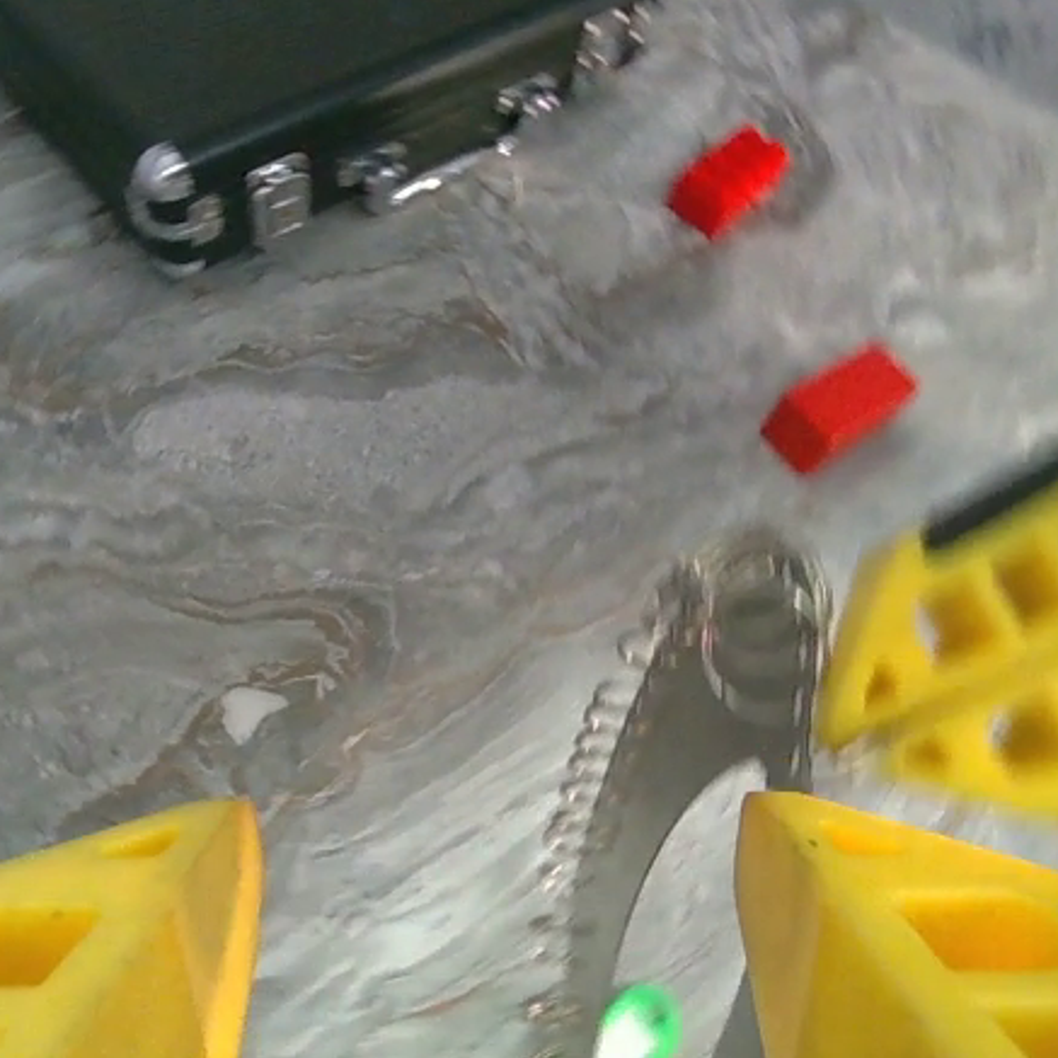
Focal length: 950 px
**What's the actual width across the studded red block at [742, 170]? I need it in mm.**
Close to 35 millimeters.

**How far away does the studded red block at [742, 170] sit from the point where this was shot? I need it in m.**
Depth: 0.474 meters.

